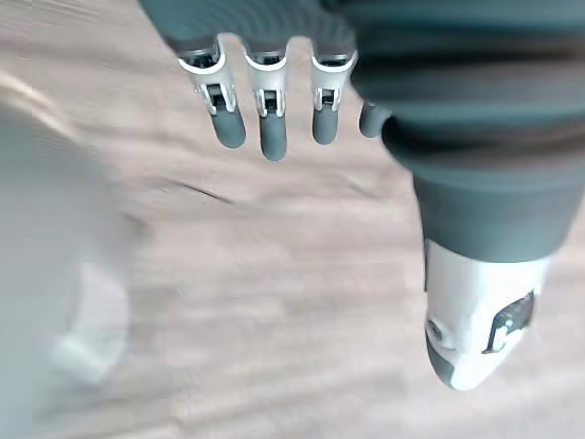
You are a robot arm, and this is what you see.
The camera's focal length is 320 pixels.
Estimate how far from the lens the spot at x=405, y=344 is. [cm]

76.2

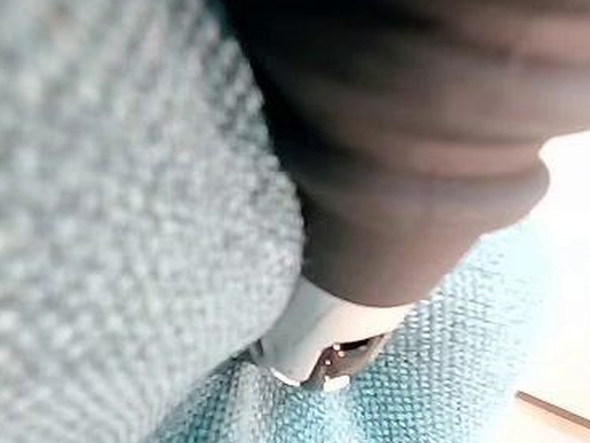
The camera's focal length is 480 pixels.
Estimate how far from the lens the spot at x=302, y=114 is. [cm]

6.6

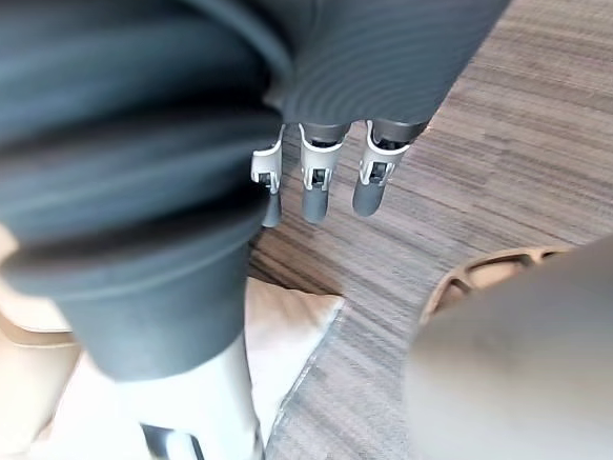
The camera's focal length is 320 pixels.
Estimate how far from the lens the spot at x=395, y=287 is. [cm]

56.9

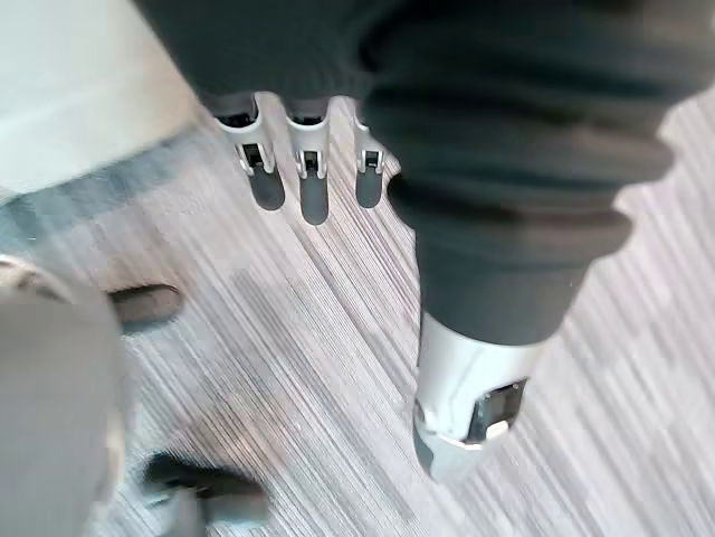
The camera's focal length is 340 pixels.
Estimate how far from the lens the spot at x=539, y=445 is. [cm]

69.2

